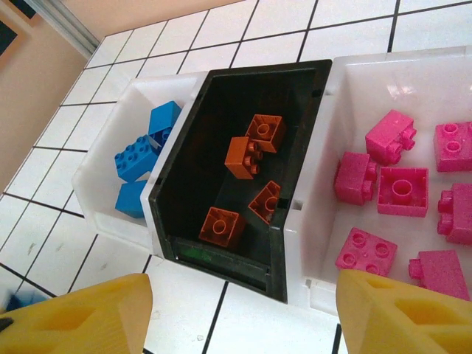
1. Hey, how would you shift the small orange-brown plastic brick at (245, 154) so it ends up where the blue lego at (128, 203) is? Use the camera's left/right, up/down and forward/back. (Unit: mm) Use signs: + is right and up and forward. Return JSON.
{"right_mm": -127, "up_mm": -50, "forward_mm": 43}
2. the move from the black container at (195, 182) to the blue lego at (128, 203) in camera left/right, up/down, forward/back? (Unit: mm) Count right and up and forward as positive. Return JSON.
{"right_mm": -80, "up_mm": -23, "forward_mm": 46}
